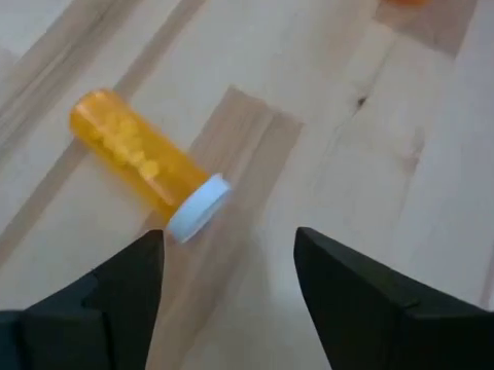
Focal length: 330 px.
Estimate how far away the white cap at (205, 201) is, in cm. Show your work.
Real size ≈ 2.7 cm
Endpoints: (172, 234), (226, 181)
Apparent size = sqrt((226 - 172)^2 + (234 - 181)^2) = 76 px
Depth = focal length * real size / apparent size = 330 * 2.7 / 76 = 11.7 cm
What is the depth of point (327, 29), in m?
0.169
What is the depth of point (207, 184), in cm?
11.4
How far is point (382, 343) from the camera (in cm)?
6.3
